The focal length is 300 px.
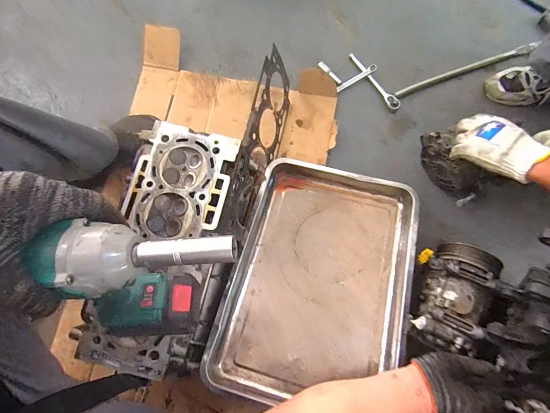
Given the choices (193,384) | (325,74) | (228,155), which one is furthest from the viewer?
(325,74)

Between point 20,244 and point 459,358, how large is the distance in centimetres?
58.8

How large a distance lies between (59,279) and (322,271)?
1.693ft

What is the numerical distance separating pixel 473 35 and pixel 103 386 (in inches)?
45.32

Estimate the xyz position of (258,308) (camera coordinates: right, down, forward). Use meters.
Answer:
(-0.035, 0.214, 0.631)

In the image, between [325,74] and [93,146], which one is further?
[325,74]

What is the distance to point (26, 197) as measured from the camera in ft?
0.733

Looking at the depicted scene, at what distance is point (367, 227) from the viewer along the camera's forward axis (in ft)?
2.263

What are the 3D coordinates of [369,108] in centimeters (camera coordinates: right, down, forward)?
(25.3, -26.1, 80.5)

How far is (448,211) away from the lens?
75.1cm

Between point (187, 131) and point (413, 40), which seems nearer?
point (187, 131)

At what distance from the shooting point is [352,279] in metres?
0.646

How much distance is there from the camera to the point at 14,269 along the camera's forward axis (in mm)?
212

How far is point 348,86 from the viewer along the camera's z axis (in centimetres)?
81.0

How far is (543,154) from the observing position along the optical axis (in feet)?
1.597

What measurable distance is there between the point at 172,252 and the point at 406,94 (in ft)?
2.543

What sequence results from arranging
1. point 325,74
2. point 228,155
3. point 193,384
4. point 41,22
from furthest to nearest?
point 41,22 → point 325,74 → point 193,384 → point 228,155

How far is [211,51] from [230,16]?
0.173 metres

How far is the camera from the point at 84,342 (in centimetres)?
50.9

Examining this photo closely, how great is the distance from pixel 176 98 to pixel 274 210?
1.307ft

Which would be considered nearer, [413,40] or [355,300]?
[355,300]

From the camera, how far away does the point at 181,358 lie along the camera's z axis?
21.60 inches

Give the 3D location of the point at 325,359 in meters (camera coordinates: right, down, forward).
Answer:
(0.098, 0.295, 0.583)
